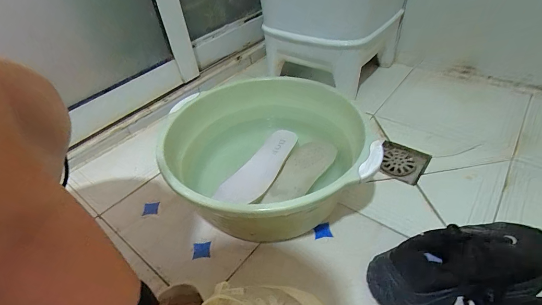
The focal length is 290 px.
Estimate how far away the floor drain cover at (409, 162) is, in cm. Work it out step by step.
Edges: (382, 144), (430, 161)
Real size ~ 11.3 cm
Apparent size = sqrt((430 - 382)**2 + (161 - 144)**2) = 51 px
Distance from the camera = focal length * real size / apparent size = 290 * 11.3 / 51 = 64.3 cm
